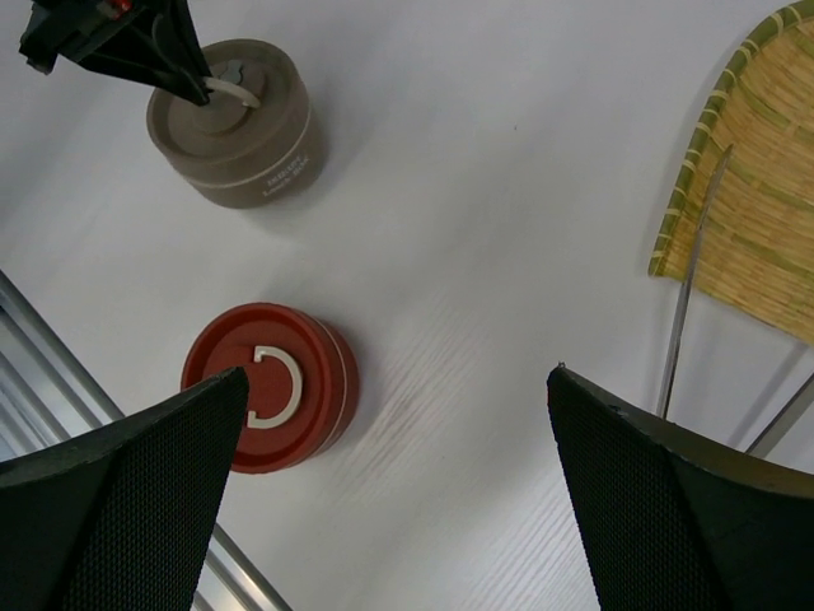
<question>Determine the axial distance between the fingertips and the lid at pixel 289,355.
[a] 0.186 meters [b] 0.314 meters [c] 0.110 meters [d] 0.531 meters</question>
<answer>[c] 0.110 meters</answer>
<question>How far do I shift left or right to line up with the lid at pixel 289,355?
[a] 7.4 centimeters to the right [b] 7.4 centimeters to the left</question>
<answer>[b] 7.4 centimeters to the left</answer>
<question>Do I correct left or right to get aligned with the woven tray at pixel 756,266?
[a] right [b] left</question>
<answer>[a] right</answer>
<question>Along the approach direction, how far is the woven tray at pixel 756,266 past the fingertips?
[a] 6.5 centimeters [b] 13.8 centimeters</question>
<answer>[b] 13.8 centimeters</answer>
